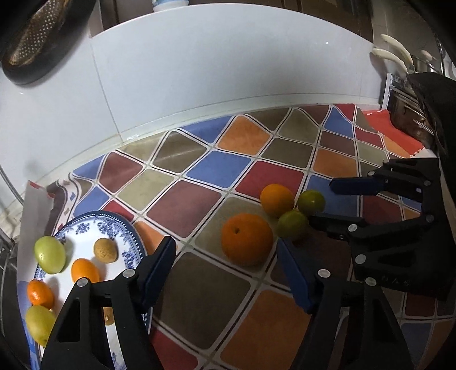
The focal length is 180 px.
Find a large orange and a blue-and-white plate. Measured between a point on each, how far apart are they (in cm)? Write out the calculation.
Large orange: pixel (247, 236), depth: about 12.5 cm
Blue-and-white plate: pixel (78, 235), depth: about 16.7 cm
Offset across the image: about 21.4 cm
Depth offset = 16.7 - 12.5 = 4.2 cm
Straight-line distance = sqrt(offset across the image^2 + depth offset^2) = sqrt(21.4^2 + 4.2^2) = 21.8 cm
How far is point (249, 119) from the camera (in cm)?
26.7
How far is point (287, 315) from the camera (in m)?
0.103
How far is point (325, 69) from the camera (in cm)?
26.3
